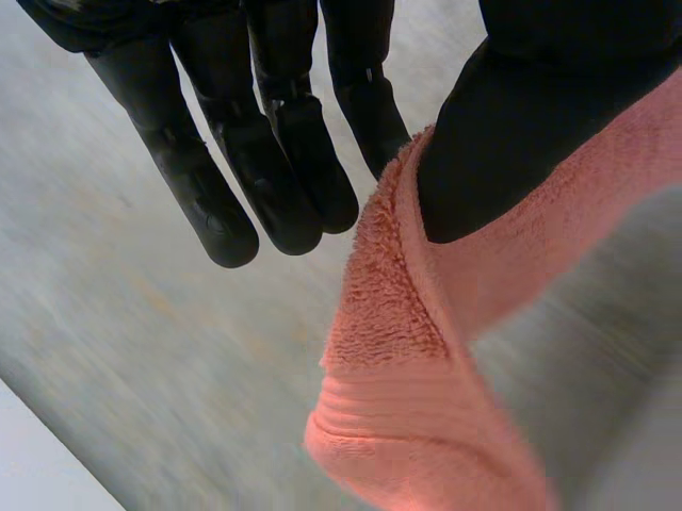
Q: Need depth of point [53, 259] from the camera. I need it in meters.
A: 0.619 m
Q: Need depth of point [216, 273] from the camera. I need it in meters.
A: 0.601 m
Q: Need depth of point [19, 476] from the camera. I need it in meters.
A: 0.484 m
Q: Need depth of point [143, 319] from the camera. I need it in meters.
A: 0.594 m
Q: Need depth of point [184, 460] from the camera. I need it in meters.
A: 0.555 m
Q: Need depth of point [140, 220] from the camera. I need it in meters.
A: 0.622 m
